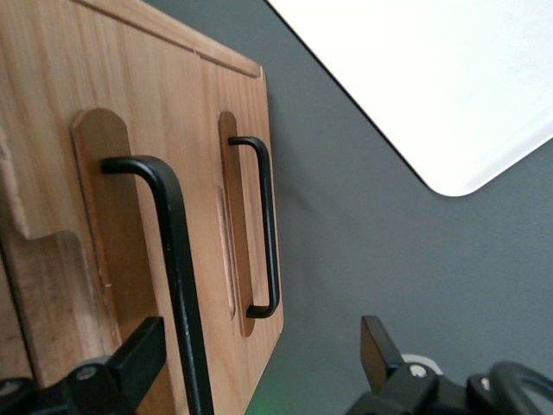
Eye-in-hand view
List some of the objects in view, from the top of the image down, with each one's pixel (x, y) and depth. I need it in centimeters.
white board: [462, 90], 33.7 cm
wooden cabinet: [83, 272], 14.5 cm

